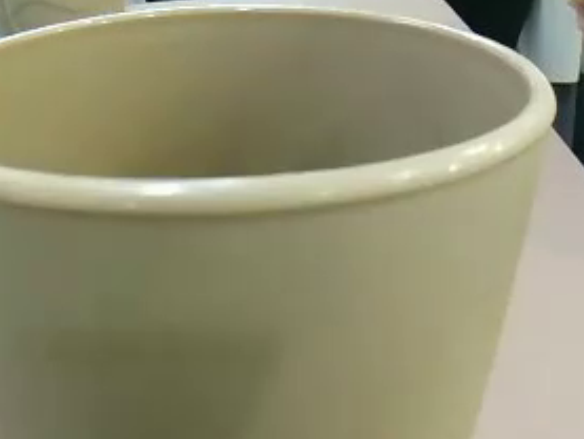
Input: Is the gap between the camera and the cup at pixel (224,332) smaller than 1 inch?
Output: no
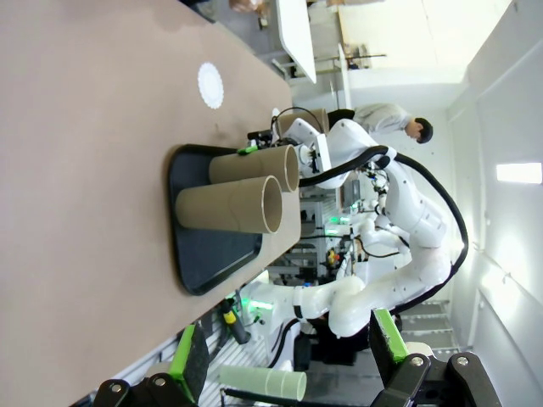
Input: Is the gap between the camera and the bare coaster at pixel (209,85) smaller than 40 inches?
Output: yes
